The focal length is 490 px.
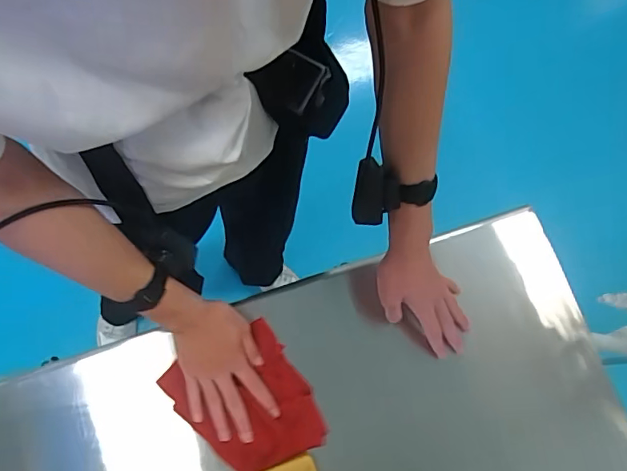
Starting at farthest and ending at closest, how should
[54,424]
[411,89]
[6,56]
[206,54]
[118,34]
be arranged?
[54,424] → [411,89] → [206,54] → [118,34] → [6,56]

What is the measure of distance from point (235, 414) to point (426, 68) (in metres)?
0.450

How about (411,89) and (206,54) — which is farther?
(411,89)

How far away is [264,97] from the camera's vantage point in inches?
19.80

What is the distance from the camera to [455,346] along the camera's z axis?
666mm

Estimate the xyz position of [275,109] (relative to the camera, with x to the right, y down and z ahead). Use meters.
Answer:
(-0.042, -0.128, 0.508)

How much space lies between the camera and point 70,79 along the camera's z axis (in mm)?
304

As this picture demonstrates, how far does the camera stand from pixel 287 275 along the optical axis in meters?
1.377

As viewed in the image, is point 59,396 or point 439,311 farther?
point 59,396

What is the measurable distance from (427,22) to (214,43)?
0.218 meters

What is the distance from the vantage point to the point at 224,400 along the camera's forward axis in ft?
1.976

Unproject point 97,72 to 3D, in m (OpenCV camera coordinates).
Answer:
(-0.141, -0.105, 0.313)

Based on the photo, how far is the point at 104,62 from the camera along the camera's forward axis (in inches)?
12.22

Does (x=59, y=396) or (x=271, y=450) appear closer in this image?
(x=271, y=450)

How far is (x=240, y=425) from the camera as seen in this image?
601 mm

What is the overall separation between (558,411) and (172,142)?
2.427 feet

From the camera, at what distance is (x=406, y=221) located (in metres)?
0.570

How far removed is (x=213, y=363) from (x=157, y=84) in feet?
1.211

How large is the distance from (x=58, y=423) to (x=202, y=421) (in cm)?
97.0

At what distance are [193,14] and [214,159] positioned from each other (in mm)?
176

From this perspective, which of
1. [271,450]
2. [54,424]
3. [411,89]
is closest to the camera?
[411,89]

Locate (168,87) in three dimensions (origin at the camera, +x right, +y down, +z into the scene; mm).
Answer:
(-105, -106, 351)

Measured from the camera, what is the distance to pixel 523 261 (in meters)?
0.810
